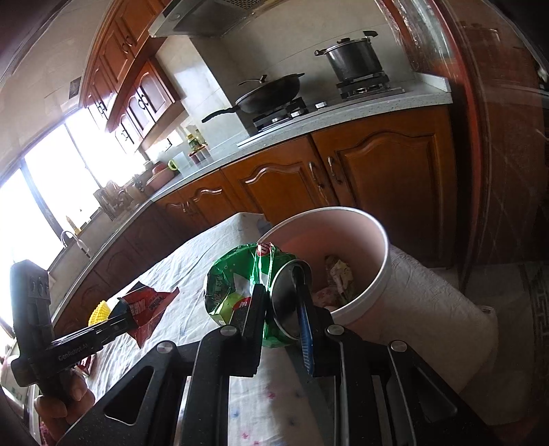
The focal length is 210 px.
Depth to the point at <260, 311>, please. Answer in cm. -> 9.3 centimeters
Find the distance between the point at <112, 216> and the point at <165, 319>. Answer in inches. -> 67.1 inches
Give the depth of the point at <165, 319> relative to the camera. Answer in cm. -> 34.6 centimeters
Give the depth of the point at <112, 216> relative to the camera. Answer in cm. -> 145.1 centimeters
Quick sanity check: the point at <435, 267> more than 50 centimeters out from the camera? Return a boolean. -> true
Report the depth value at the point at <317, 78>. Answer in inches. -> 35.1 inches
